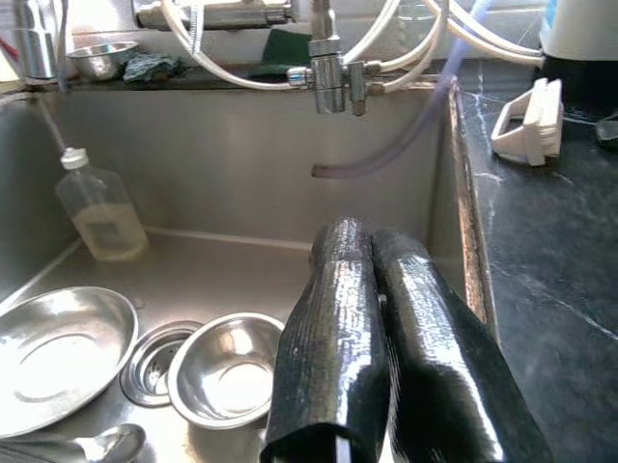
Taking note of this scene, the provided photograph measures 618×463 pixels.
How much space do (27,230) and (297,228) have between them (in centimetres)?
37.2

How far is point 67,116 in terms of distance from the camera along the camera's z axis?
20.64 inches

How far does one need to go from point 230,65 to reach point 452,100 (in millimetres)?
276

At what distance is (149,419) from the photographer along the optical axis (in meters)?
0.373

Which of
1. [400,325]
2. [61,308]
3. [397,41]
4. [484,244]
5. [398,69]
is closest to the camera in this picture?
[400,325]

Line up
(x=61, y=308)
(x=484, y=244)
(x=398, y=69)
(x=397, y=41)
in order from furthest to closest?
(x=61, y=308) → (x=397, y=41) → (x=398, y=69) → (x=484, y=244)

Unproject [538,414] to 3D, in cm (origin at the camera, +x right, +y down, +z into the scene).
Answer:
(6.3, 5.2, 10.4)

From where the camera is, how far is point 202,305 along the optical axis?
19.30 inches

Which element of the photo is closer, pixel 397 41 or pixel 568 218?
pixel 568 218

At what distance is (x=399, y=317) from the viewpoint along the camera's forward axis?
2.51 inches

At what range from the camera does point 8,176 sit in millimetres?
493

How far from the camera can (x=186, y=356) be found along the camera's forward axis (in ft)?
1.271

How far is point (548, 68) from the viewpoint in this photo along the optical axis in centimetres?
29.9

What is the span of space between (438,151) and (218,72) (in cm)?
24.7

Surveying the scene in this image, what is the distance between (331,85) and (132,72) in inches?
11.73

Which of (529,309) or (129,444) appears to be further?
(129,444)

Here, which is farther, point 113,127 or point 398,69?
point 113,127

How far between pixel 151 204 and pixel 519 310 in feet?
1.801

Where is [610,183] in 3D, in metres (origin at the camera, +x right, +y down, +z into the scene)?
(0.152, -0.021, 0.193)

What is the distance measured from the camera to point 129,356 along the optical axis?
42.3 cm

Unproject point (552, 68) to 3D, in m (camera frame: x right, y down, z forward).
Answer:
(0.188, -0.121, 0.295)

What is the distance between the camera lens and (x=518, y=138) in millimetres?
215

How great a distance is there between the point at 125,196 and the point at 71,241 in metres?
0.143
